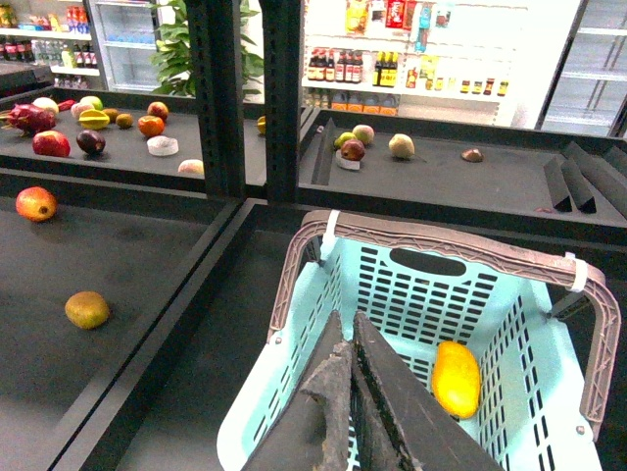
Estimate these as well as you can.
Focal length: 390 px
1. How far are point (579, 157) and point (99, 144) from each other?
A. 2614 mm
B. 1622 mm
B
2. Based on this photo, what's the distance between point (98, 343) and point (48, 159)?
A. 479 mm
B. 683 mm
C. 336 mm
B
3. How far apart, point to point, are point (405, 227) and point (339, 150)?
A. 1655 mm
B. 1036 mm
B
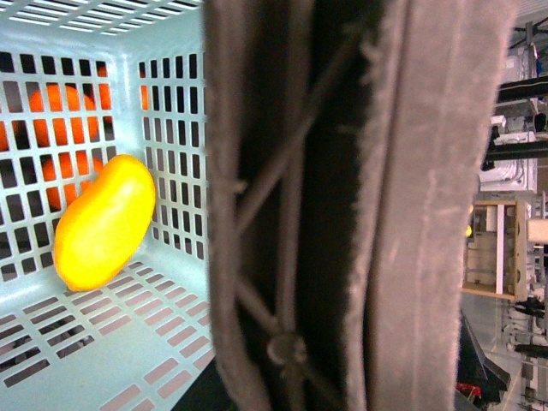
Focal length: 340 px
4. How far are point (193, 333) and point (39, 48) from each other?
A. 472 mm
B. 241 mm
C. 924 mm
B
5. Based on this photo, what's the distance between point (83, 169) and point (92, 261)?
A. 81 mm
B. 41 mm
A
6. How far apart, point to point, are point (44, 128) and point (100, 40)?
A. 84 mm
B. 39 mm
A
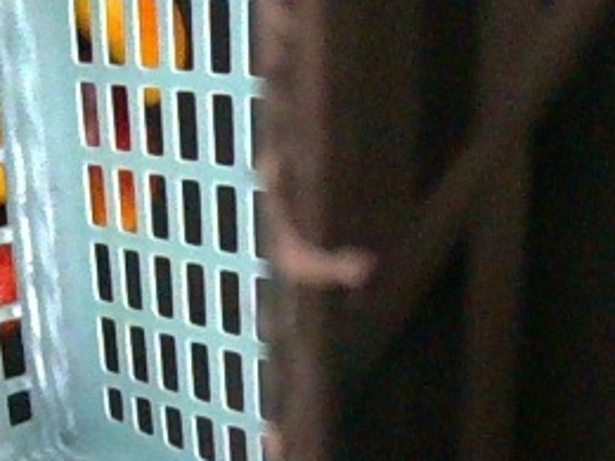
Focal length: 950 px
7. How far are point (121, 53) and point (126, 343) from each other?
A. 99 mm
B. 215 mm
A
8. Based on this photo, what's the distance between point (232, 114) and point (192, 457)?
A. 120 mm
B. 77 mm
A
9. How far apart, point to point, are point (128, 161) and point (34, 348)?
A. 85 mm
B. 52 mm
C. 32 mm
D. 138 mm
A
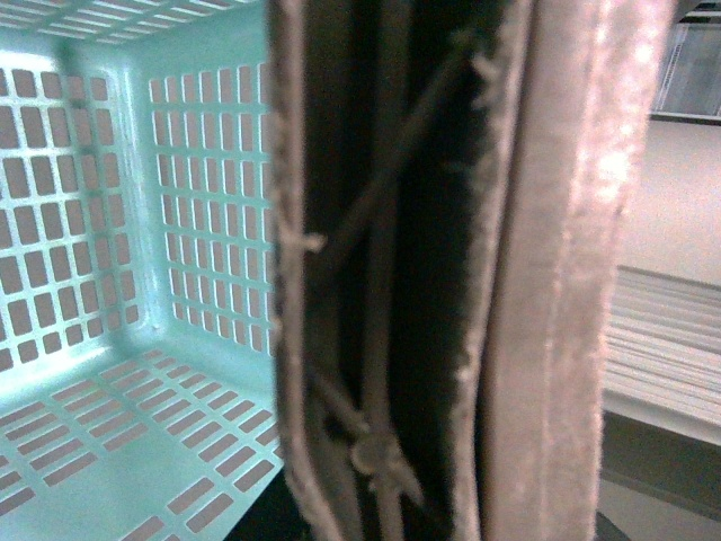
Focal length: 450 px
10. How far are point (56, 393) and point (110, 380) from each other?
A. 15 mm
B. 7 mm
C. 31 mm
C
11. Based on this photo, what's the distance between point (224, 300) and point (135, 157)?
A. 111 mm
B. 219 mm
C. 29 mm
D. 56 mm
A
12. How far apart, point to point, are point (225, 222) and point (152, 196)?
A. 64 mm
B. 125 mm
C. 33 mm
A
